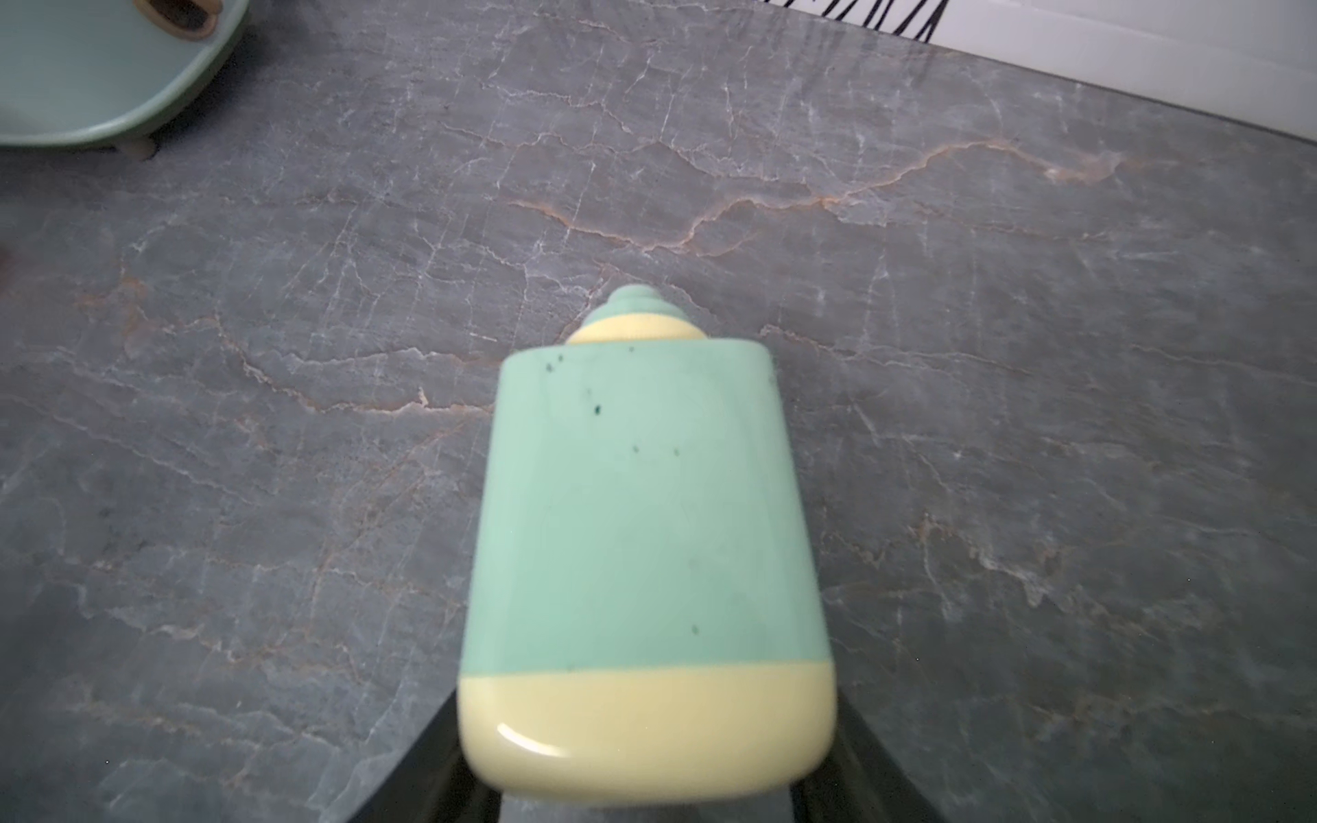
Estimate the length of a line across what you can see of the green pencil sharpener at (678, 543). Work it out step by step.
Real size ≈ 5.0 cm
Edges: (476, 551), (809, 538)
Apparent size = √((809 - 476)² + (551 - 538)²) = 333 px
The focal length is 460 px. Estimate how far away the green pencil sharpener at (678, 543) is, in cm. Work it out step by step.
Depth = focal length × real size / apparent size = 460 × 5.0 / 333 = 6.9 cm
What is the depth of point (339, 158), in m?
0.222
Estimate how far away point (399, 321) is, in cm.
18.3
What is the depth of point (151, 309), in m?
0.192
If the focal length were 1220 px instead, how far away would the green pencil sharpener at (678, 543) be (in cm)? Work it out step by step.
Depth = focal length × real size / apparent size = 1220 × 5.0 / 333 = 18.3 cm
